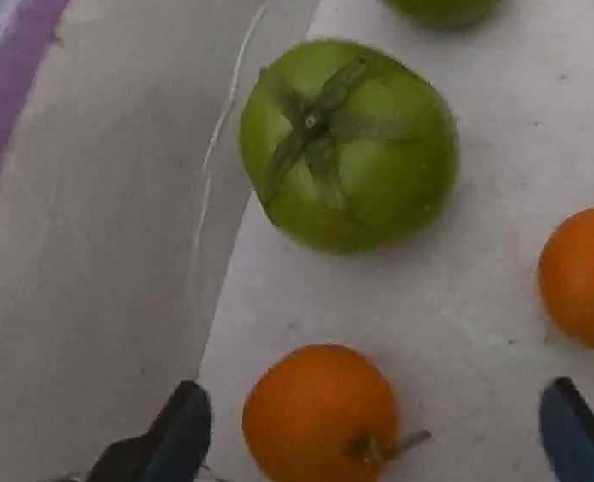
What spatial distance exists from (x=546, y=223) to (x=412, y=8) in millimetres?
91

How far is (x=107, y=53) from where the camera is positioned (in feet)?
0.44

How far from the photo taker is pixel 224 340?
196 mm

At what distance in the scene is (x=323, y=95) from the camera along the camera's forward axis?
0.14 metres

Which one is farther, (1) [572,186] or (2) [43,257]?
(1) [572,186]

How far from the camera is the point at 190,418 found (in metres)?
0.10

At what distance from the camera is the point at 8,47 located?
0.354ft

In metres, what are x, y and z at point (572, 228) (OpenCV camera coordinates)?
(0.076, -0.004, 0.132)

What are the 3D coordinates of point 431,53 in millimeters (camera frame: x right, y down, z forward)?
(51, -75, 194)

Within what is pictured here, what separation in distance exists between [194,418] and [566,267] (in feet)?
0.34

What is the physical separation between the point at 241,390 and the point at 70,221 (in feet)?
0.30

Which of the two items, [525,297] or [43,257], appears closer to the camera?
[43,257]

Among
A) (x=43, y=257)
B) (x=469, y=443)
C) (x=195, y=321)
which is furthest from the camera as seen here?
(x=195, y=321)

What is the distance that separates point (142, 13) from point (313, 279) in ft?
0.35

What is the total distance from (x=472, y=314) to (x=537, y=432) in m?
0.04

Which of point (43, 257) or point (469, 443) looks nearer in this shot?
point (43, 257)

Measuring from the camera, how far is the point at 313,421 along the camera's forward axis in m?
0.14

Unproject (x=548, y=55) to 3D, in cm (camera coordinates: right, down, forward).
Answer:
(9.4, -7.3, 17.7)

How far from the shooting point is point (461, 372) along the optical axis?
0.16m

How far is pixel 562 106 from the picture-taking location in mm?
170

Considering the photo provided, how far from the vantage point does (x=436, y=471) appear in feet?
0.52

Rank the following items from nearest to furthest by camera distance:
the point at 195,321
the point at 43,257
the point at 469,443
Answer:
the point at 43,257 → the point at 469,443 → the point at 195,321
